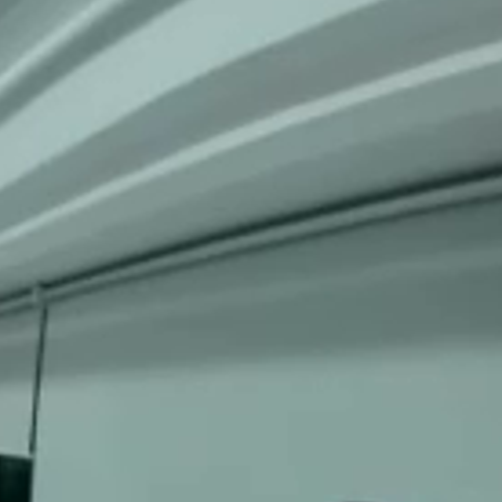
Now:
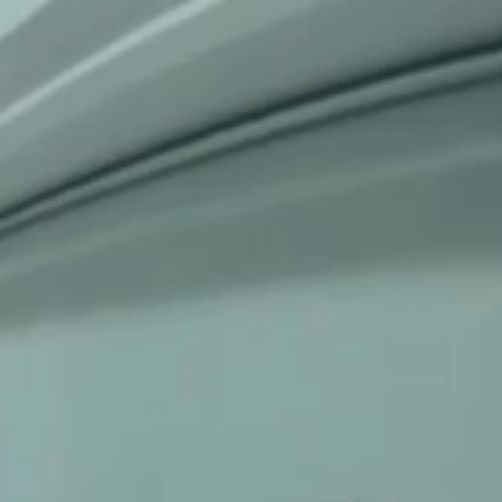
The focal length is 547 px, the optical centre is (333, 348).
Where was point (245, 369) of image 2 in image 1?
[271, 423]
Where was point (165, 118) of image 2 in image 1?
[211, 219]
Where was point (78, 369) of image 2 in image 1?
[133, 415]
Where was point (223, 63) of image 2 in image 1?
[258, 186]
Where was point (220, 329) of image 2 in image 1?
[252, 390]
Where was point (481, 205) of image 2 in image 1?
[453, 305]
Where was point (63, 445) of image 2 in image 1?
[118, 477]
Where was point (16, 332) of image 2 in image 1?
[78, 381]
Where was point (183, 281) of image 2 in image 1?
[223, 350]
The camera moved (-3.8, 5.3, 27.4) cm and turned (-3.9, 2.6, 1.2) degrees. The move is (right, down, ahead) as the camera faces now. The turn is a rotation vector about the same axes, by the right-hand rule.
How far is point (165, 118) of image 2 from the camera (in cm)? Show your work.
Match in image 1: (211, 219)
Lens distortion: too large to triangulate
Depth ≈ 101.8 cm
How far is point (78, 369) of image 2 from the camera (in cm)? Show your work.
Match in image 1: (133, 415)
Lens distortion: too large to triangulate
Depth ≈ 121.2 cm
